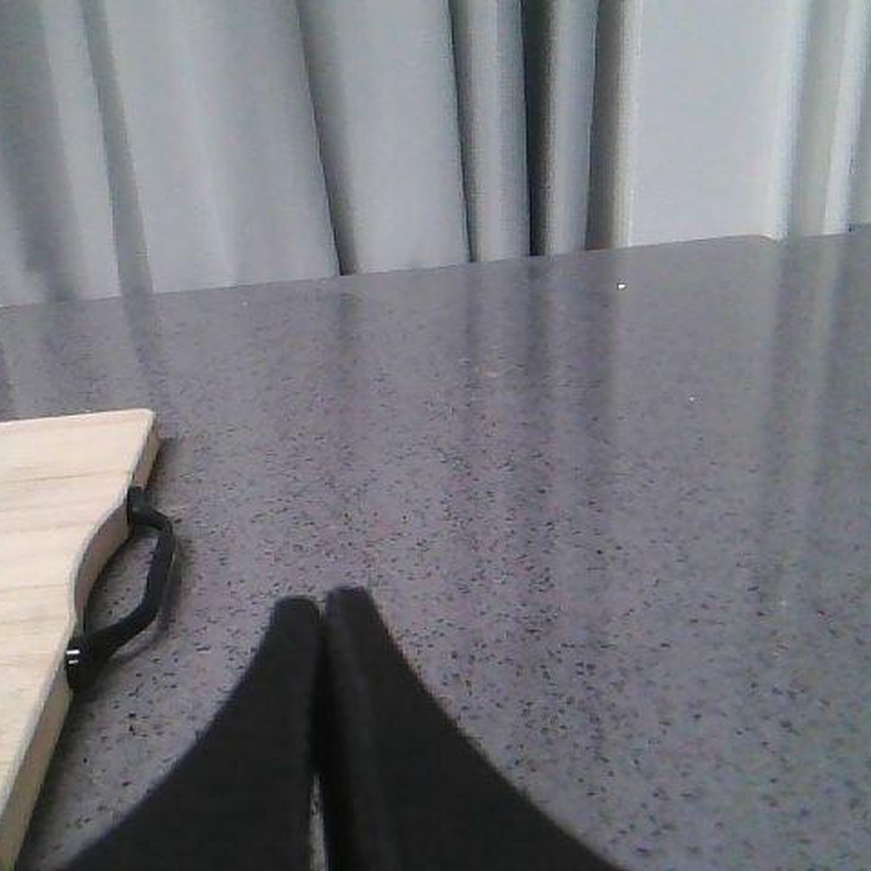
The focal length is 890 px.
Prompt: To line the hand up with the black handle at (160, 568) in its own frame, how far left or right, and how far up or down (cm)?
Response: It's 5.7 centimetres to the left and 8.7 centimetres down.

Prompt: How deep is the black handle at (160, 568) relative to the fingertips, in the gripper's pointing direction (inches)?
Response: Roughly 6.8 inches.

